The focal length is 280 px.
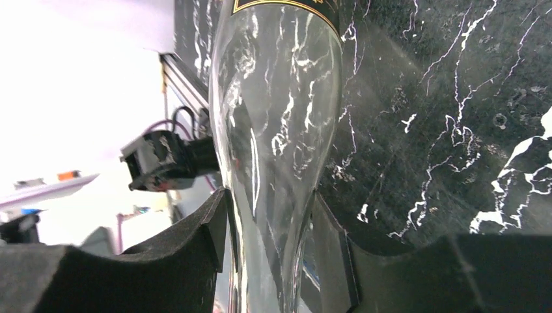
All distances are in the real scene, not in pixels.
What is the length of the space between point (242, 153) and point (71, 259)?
0.098 metres

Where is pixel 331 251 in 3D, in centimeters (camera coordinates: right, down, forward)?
(1.9, 3.1, 9.6)

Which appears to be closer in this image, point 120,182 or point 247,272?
point 247,272

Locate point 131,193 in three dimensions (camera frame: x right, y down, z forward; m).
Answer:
(-0.212, 0.050, 0.412)

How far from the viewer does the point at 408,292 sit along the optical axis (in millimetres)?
49

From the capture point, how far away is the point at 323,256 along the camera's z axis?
11.5 cm

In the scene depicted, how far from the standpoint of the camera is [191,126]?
571mm

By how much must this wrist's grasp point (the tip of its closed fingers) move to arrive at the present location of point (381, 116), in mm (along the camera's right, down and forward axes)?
(87, -54, 79)

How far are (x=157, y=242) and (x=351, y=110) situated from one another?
0.211m

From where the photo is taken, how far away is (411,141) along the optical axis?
0.212 meters

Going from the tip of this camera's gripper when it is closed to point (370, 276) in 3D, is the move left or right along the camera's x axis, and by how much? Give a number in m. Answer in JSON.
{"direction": "right", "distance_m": 0.021}

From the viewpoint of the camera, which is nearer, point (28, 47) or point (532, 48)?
point (532, 48)

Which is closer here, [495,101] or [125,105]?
[495,101]

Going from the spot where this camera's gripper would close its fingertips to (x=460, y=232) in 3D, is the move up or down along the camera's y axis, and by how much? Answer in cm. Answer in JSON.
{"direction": "down", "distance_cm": 3.2}

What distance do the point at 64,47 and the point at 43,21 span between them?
49mm

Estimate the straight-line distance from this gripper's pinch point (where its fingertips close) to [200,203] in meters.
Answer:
0.555

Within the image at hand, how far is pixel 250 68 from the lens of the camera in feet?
0.426

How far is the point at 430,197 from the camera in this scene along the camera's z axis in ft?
0.688

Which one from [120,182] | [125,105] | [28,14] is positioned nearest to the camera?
[120,182]

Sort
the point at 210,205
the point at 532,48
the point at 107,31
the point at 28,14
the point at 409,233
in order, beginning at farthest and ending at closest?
the point at 107,31
the point at 28,14
the point at 409,233
the point at 532,48
the point at 210,205

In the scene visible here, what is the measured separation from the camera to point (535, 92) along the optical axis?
0.492 feet

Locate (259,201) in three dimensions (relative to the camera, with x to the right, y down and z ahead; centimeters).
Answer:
(-0.8, 1.9, 13.1)

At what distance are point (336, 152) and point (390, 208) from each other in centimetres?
7.2

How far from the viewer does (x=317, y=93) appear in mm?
134

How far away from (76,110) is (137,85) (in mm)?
137

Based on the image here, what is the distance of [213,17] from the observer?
41.6 cm

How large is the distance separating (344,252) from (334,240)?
0.011 m
